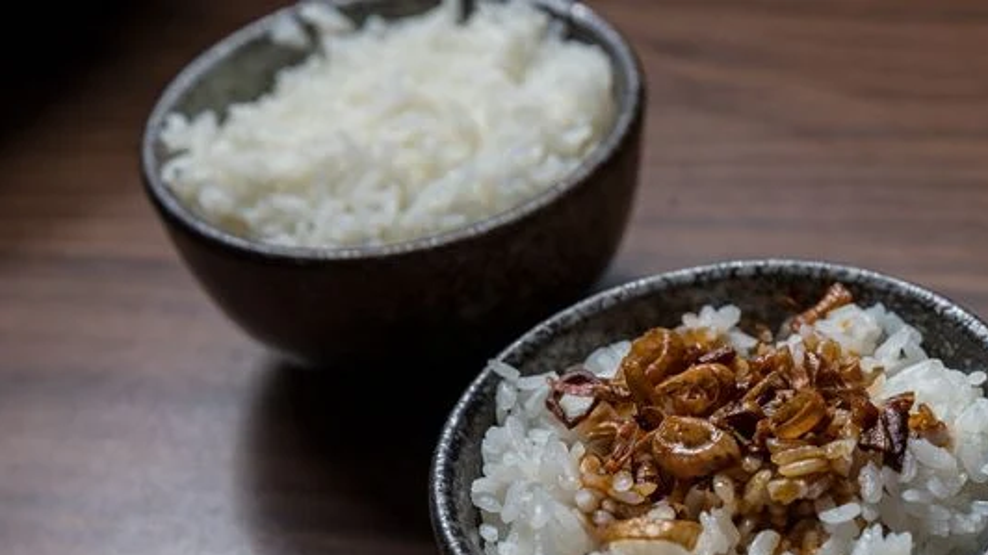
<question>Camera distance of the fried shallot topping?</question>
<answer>about 47.0 centimeters</answer>
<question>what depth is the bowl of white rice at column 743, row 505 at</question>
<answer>about 46.0 centimeters</answer>
